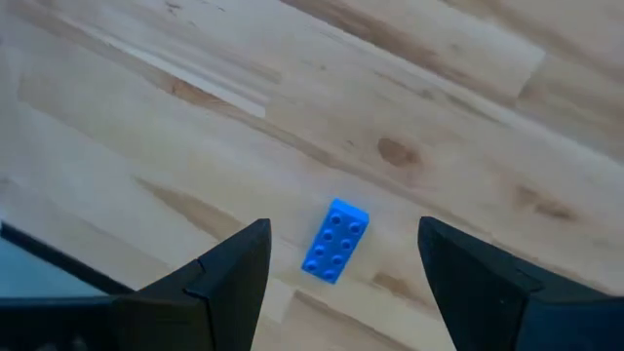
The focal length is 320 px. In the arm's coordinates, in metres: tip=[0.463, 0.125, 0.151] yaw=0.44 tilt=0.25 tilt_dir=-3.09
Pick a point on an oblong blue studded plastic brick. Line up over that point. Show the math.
Oblong blue studded plastic brick: at (345, 222)
Spot straight below the gripper: (375, 152)
Offset right in the image: about -0.019 m
Offset up in the image: about -0.053 m
Image right, in the arm's axes = (cos(yaw), sin(yaw)) = (cos(0.44), sin(0.44)) = (0.905, 0.426)
Image up, in the arm's axes = (-sin(yaw), cos(yaw)) = (-0.426, 0.905)
Move = offset right * image right + offset up * image up = -0.019 * (0.905, 0.426) + (-0.053) * (-0.426, 0.905) = (0.005, -0.056) m
New position = tip + move = (0.463, 0.125) + (0.005, -0.056) = (0.468, 0.069) m
Length of the move = sqrt(0.005^2 + (-0.056)^2) = 0.056 m
Lined up already (within 0.02 m)? 0.056 >= 0.02, so no
